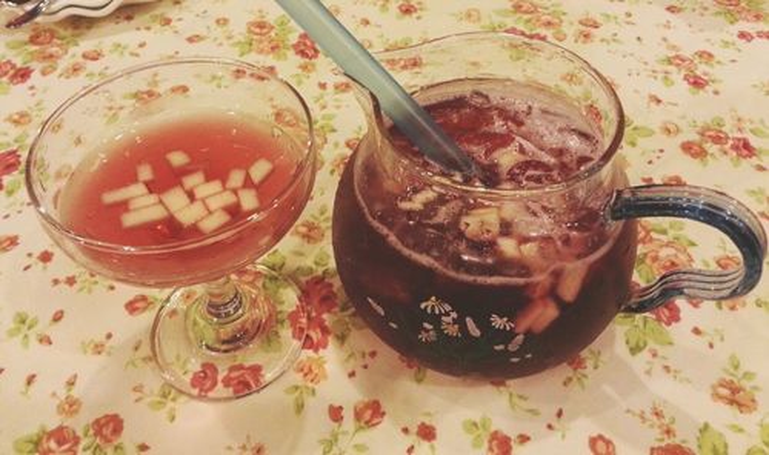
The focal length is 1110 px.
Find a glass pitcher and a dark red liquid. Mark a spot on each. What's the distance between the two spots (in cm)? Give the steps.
Glass pitcher: pixel (517, 220), depth ≈ 38.6 cm
Dark red liquid: pixel (472, 266), depth ≈ 38.3 cm
Offset in the image plane ≈ 2.2 cm
Depth offset = 38.6 - 38.3 = 0.3 cm
Total distance = sqrt(offset in the image plane^2 + depth offset^2) = sqrt(2.2^2 + 0.3^2) = 2.2 cm
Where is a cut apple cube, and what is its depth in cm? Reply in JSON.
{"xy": [143, 215], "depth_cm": 43.1}
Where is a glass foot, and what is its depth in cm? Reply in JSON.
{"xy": [229, 335], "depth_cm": 46.5}
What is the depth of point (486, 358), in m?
0.40
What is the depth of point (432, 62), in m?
0.46
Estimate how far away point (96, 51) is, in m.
0.59
